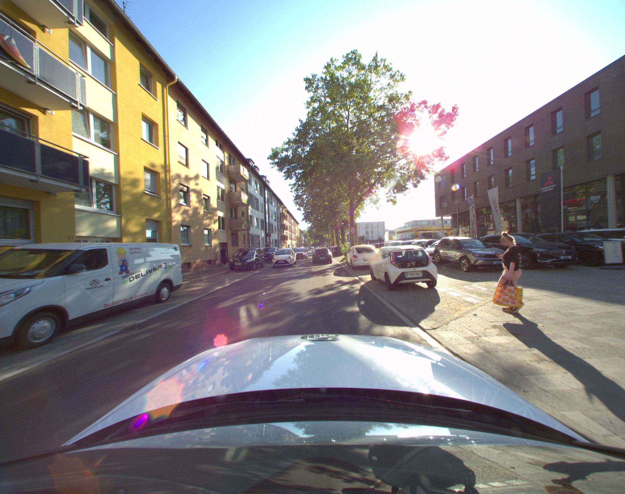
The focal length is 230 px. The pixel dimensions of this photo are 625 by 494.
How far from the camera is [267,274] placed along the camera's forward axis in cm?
1481

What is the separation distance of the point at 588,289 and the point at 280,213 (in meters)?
53.4

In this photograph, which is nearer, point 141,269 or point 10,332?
point 10,332

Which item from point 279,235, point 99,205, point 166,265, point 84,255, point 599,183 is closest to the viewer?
point 84,255

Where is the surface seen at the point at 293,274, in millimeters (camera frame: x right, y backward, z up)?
(-1353, -13694, -1676)

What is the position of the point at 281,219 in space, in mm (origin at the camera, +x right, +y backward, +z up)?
(-8804, -59064, 6414)

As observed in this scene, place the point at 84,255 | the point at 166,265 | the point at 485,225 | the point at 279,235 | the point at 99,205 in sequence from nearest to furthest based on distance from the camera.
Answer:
the point at 84,255 → the point at 166,265 → the point at 99,205 → the point at 485,225 → the point at 279,235

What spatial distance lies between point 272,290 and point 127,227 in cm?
824

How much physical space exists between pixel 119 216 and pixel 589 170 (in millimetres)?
30586

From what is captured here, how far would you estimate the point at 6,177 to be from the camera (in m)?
6.21

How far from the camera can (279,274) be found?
14314mm

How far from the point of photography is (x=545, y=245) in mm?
10603

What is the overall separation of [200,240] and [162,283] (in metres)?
11.5

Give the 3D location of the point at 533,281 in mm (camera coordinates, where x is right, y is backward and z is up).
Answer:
(7206, -7779, -1192)

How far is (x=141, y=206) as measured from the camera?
39.9 ft

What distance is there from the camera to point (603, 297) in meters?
5.56

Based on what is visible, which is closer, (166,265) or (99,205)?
(166,265)

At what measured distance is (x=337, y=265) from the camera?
62.2 ft

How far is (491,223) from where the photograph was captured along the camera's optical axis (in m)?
28.7

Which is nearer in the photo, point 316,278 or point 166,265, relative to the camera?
point 166,265

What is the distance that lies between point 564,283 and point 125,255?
41.7ft

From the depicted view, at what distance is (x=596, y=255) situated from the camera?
1053cm

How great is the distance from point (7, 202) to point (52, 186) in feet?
4.75
